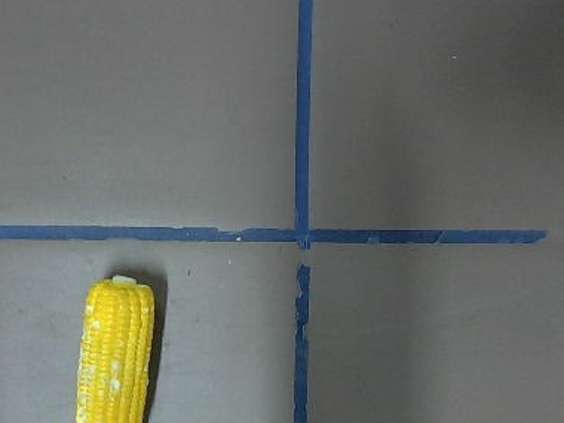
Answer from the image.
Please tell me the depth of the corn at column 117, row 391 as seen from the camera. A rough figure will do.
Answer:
It's 460 mm away.
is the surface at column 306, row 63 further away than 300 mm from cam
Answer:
yep
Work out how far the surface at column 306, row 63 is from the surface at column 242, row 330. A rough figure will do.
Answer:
About 201 mm, straight-line.
